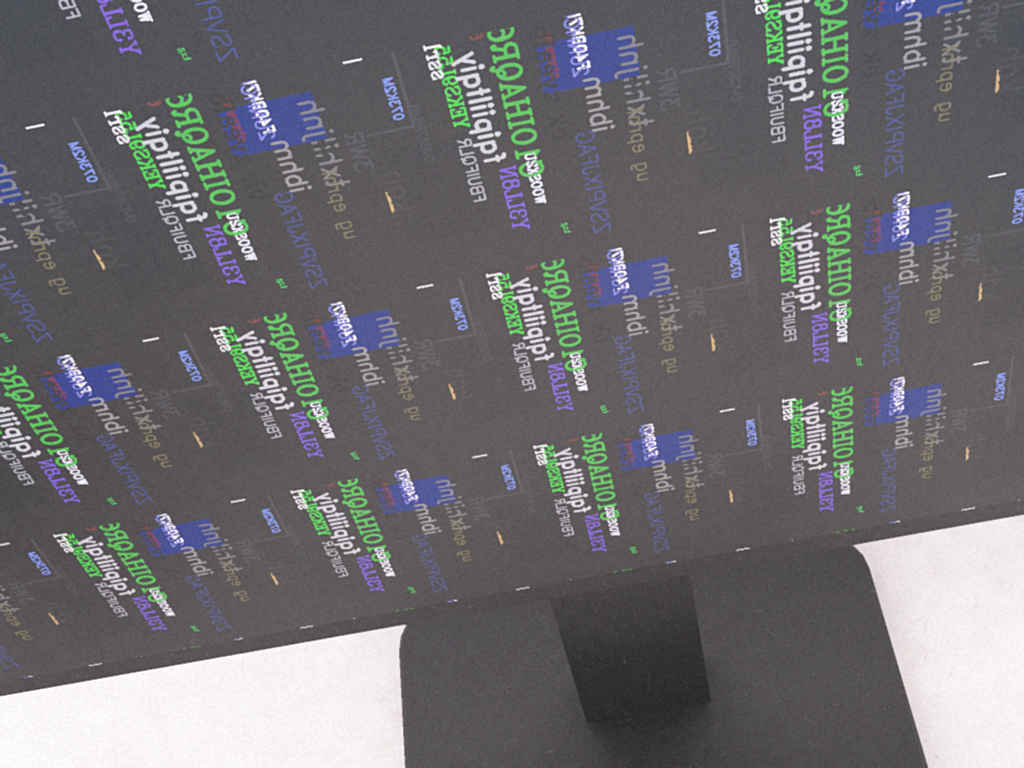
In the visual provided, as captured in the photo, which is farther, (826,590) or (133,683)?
(133,683)

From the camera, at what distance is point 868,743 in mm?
642

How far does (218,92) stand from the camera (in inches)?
15.10

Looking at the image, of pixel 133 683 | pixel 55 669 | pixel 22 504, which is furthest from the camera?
pixel 133 683

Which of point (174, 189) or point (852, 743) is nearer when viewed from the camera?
point (174, 189)

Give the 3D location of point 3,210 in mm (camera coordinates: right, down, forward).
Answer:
(-135, -46, 406)

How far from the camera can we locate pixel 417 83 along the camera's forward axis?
387 mm

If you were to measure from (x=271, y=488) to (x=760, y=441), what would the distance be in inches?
6.45

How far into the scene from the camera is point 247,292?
17.23 inches

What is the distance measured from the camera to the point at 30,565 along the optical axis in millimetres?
527

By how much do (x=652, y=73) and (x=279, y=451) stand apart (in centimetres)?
18.1

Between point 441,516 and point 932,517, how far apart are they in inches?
7.08

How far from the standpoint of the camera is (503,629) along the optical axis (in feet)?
2.325

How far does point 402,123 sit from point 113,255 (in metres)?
0.091

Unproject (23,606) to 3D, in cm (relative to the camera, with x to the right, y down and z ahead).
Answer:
(-17.4, 7.9, 54.6)

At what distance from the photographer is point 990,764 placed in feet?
2.090

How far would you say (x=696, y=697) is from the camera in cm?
66.2

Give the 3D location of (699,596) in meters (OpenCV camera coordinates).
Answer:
(0.086, 0.097, 0.701)

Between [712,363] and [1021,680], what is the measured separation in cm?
27.2

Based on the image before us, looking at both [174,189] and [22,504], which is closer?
[174,189]

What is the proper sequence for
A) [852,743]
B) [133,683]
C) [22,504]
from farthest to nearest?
[133,683] > [852,743] > [22,504]

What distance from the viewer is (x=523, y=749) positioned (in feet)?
2.192
